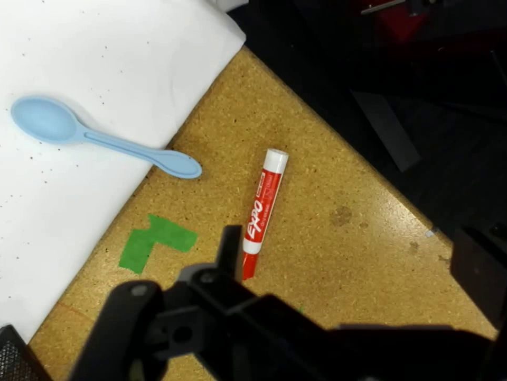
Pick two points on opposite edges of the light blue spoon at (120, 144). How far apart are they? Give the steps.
True span ~ 14.4 cm
Endpoints: (11, 107), (201, 171)
Apparent span = sqrt((201 - 11)**2 + (171 - 107)**2) = 200 px
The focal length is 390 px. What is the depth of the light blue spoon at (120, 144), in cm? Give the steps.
Depth = focal length * true span / apparent span = 390 * 14.4 / 200 = 28.1 cm
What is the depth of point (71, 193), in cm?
31.5
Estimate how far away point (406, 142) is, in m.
1.025
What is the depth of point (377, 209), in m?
0.349
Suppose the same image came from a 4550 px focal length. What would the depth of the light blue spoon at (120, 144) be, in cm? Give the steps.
Depth = focal length * true span / apparent span = 4550 * 14.4 / 200 = 327.6 cm
